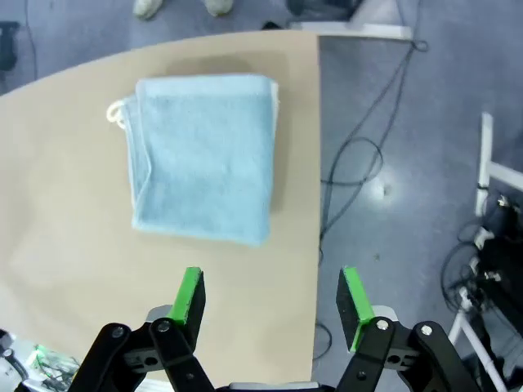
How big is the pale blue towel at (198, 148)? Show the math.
Actual size: about 17.9 cm
Opposite edges: (198, 75), (198, 238)
Size in the image = 238 - 75 = 163 px
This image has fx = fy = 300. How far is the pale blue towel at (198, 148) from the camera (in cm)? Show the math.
Depth = focal length * actual size / size in the image = 300 * 17.9 / 163 = 32.9 cm
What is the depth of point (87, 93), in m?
0.353
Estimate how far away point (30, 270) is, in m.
0.470
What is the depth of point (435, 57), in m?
1.031
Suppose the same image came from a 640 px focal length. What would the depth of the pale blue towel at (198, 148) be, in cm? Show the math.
Depth = focal length * actual size / size in the image = 640 * 17.9 / 163 = 70.3 cm
